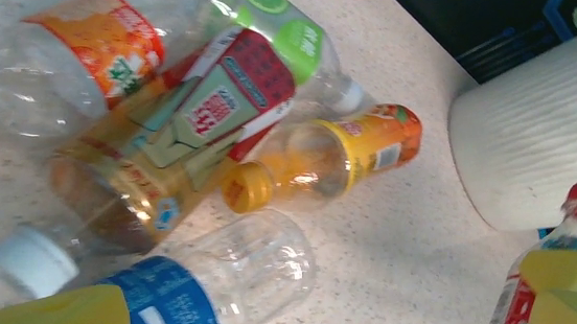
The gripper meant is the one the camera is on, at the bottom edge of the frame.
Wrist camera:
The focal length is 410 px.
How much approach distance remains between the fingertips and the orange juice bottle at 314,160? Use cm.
Projected onto the approach axis, the distance from the fingertips to the orange juice bottle at 314,160 comes to 18.1 centimeters.
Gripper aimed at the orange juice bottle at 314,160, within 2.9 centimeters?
nope
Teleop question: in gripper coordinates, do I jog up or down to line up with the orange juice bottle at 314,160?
In the gripper frame, pointing straight at the orange juice bottle at 314,160 requires the gripper to move down.
